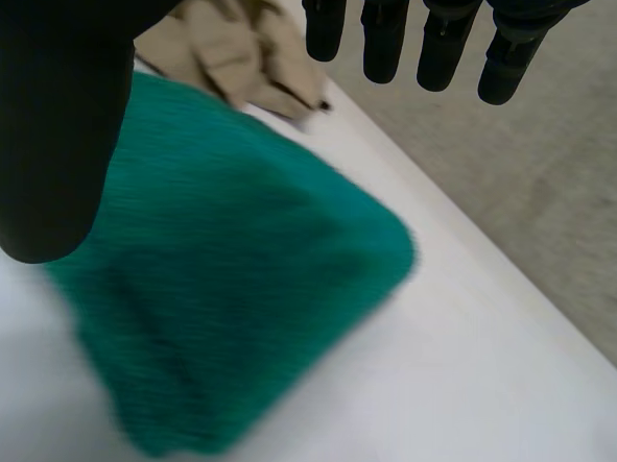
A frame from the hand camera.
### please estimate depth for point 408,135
30.6 in

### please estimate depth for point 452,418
9.7 in

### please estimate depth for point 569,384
15.9 in

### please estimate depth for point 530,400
12.8 in

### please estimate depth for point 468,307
15.2 in

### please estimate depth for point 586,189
23.5 in

